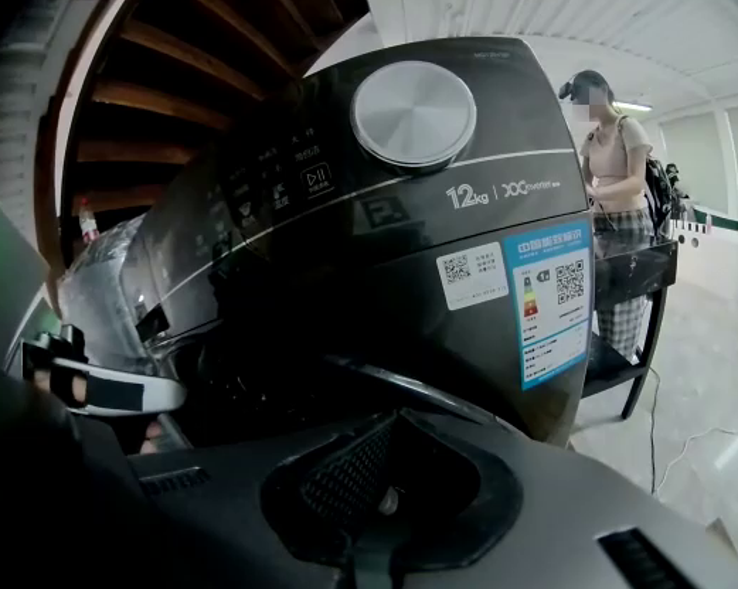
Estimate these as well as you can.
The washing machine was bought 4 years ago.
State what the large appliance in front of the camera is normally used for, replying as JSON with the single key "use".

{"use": "washing clothes"}

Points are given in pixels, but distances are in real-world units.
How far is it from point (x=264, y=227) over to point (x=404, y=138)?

10.1 cm

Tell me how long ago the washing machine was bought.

4 years ago

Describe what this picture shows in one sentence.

A wide-angle view shows a dark washing machine with a silver knob and a blue-edged label up close, while a person in a cap and plaid trousers stands by a black table behind it.

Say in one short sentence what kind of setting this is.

It is an indoor room with white walls and a pale floor, with the underside of a wooden staircase at the upper left.

